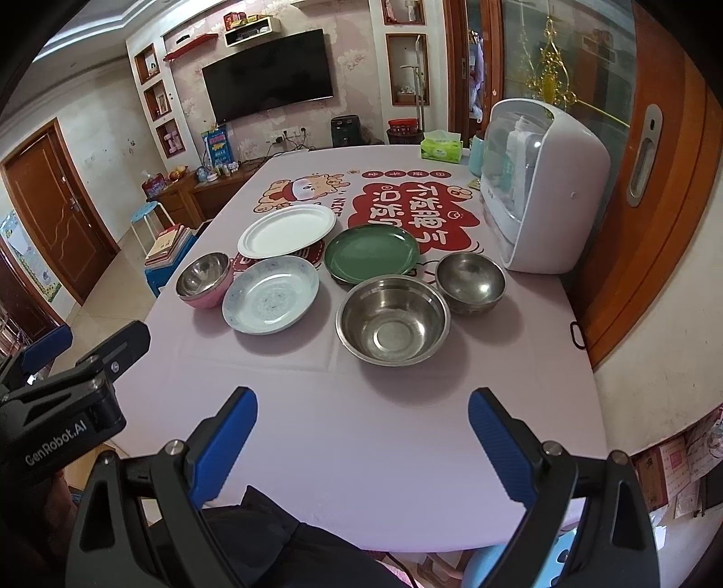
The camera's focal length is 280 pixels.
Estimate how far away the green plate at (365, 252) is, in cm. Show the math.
Real span: about 17.5 cm
Edges: (324, 261), (417, 242)
Span in the image = sqrt((417 - 324)^2 + (261 - 242)^2) = 95 px
Depth = focal length * real span / span in the image = 280 * 17.5 / 95 = 51.6 cm
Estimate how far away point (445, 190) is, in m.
0.664
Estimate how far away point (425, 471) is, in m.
0.278
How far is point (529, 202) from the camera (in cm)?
32.3
